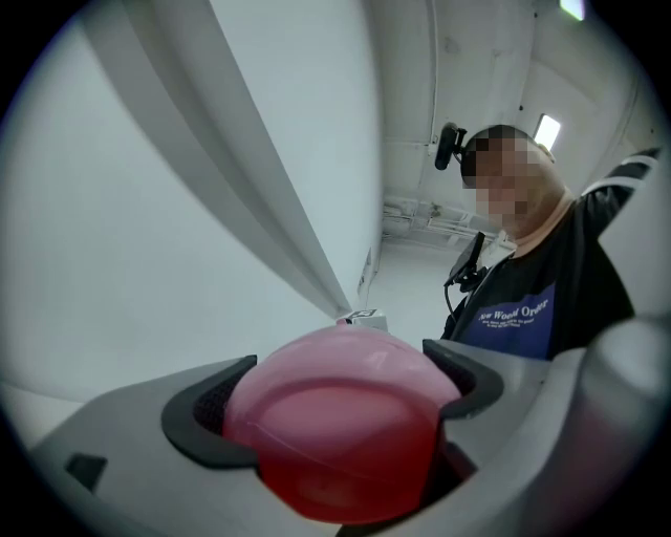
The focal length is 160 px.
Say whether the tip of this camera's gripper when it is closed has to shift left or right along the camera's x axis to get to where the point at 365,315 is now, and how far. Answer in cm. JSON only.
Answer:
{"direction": "right", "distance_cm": 4.3}

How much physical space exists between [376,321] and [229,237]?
49.4cm

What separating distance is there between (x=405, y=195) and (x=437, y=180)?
53.4 centimetres

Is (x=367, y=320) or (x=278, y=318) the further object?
(x=278, y=318)

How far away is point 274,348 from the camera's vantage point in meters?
0.782

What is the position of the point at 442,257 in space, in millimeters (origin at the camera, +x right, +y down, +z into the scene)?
(2052, -208, 2786)

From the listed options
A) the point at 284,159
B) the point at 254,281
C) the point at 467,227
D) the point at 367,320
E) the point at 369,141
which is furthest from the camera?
the point at 467,227

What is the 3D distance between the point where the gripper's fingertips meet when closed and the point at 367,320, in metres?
0.179

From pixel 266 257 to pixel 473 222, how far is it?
323.4 centimetres

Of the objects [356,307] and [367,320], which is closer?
[367,320]

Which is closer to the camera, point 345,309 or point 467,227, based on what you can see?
point 345,309

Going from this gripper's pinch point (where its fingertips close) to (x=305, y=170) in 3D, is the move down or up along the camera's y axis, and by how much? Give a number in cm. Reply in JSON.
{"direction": "up", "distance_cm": 35.8}

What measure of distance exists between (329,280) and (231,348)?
705 millimetres

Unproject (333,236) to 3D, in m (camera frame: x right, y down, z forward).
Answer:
(-0.024, -0.158, 0.781)

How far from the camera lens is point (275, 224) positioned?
63.0 cm

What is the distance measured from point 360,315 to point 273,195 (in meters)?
0.464

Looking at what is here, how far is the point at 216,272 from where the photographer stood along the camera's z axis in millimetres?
423

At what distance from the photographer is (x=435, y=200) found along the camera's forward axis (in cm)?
213.2

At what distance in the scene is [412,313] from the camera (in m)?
2.416

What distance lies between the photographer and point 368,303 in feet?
8.607

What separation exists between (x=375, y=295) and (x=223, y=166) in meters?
2.639

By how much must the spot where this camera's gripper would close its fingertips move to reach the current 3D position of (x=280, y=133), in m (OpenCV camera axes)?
(-0.150, -0.382, 0.195)

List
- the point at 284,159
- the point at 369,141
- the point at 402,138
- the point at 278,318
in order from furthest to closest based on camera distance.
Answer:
the point at 402,138, the point at 369,141, the point at 278,318, the point at 284,159

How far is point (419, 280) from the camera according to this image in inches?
104.98

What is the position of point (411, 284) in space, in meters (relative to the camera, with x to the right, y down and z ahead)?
(1.294, 0.298, 2.657)

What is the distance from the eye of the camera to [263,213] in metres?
0.556

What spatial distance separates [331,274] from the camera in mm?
943
